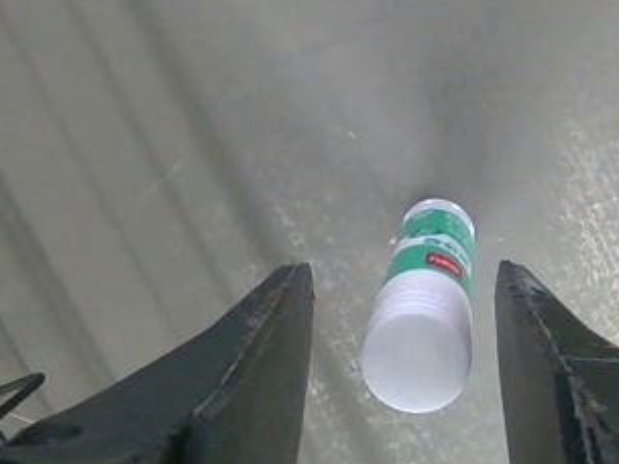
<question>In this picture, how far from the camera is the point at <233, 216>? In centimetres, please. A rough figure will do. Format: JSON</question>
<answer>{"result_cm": 23}</answer>
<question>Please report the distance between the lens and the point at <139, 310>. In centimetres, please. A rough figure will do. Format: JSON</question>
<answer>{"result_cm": 24}</answer>
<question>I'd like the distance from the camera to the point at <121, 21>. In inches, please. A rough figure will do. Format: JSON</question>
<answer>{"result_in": 9}</answer>
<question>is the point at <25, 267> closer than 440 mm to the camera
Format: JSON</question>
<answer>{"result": true}</answer>
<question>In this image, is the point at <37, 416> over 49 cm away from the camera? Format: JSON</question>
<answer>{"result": false}</answer>
